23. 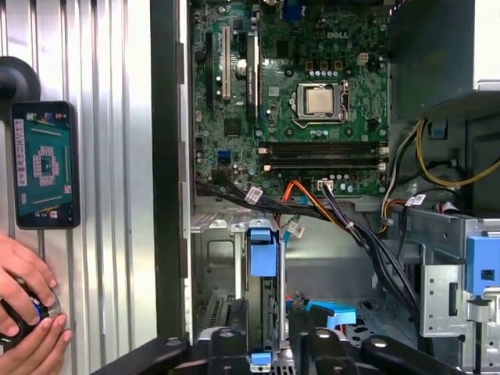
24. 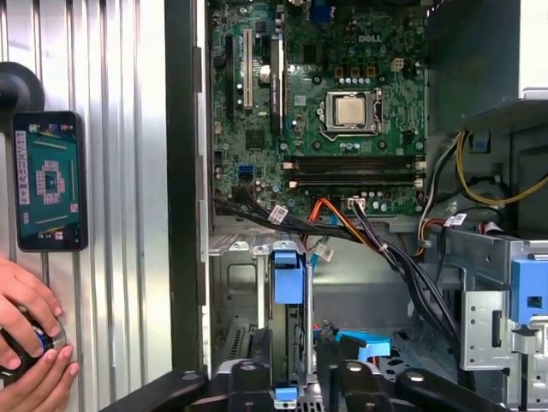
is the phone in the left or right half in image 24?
left

